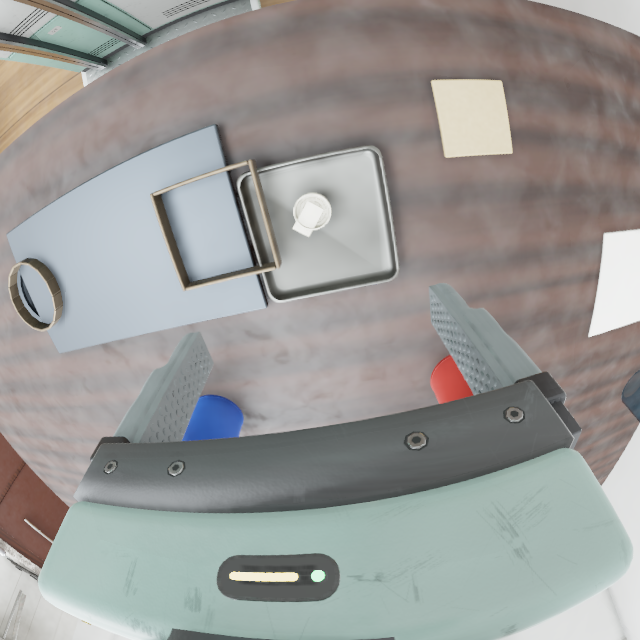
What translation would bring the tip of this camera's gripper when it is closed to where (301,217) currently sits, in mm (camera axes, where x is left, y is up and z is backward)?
(11, 79, -78)

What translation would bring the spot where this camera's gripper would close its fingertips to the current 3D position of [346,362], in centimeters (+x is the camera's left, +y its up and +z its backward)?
(-2.8, -3.8, -16.1)

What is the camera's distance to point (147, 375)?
0.325 m

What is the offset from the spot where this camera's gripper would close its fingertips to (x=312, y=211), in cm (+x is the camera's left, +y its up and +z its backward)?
(0.3, 8.3, -7.6)

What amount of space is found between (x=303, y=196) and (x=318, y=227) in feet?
0.084

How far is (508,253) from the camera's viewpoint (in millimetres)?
259

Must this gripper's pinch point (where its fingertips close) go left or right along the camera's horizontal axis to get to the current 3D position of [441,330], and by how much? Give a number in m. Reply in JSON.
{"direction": "right", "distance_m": 0.055}

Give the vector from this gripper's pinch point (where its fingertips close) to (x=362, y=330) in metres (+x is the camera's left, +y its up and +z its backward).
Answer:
(-0.042, -0.006, -0.144)

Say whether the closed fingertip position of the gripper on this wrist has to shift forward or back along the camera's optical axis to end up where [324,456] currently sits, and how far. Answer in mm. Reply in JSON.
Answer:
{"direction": "back", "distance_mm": 95}

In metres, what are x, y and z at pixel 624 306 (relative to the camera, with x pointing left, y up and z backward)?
(-0.380, 0.017, -0.279)

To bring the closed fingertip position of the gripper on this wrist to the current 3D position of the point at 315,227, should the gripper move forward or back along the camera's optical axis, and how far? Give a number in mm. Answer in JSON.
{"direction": "forward", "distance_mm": 83}

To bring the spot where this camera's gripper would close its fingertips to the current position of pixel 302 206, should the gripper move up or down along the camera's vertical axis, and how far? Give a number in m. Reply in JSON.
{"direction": "up", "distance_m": 0.087}

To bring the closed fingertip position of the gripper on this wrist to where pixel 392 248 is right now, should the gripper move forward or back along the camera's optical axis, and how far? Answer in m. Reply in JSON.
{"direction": "forward", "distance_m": 0.099}

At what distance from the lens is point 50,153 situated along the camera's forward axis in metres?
0.207

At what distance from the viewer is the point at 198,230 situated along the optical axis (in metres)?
0.244

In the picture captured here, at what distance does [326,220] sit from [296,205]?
0.98 inches

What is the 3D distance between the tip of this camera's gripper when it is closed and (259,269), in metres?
0.112

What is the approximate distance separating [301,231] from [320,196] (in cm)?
3.0

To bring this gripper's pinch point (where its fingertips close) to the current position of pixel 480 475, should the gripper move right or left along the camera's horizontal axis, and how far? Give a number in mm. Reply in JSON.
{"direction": "right", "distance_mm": 30}

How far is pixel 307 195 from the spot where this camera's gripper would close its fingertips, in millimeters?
116
